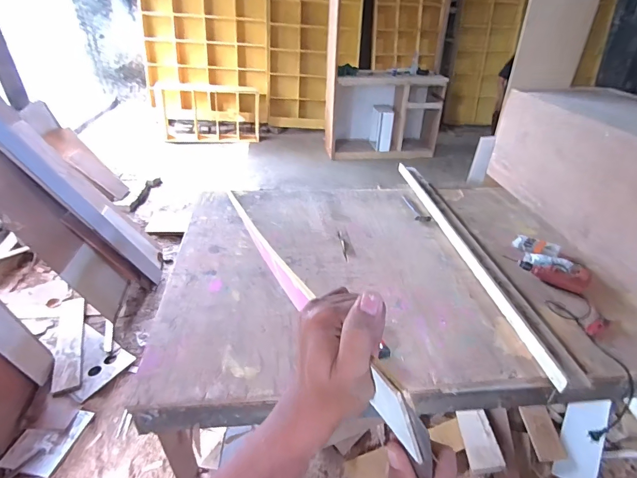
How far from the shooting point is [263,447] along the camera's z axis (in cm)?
30.8

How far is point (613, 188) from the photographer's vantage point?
1487 millimetres

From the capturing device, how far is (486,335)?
1182mm

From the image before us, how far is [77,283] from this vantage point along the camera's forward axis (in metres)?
2.275

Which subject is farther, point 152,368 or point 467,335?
point 467,335

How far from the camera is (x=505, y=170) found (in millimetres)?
2251

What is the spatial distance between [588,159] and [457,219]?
1.904 ft

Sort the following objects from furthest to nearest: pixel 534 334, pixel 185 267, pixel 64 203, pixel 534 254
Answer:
pixel 64 203, pixel 534 254, pixel 185 267, pixel 534 334

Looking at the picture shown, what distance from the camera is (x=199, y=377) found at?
1015 millimetres

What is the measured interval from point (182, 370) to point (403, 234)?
1.091 meters

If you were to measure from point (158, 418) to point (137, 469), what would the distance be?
2.605 ft

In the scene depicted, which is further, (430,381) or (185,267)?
(185,267)

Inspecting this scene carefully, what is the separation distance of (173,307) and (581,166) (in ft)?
5.832

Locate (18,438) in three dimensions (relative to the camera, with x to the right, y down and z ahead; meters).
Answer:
(-1.340, 0.893, 1.657)

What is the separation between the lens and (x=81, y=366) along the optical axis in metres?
1.988

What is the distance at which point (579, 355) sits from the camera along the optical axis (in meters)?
1.157

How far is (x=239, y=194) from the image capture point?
6.654 ft

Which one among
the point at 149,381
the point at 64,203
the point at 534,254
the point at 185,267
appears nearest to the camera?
the point at 149,381

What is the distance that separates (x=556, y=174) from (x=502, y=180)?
433 mm

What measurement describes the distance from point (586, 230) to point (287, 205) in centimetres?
134.9

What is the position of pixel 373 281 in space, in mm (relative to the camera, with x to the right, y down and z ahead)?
(205, 160, 1407)

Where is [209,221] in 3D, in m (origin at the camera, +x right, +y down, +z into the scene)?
(-0.509, -0.082, 1.766)

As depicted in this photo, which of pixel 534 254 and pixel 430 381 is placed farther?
pixel 534 254
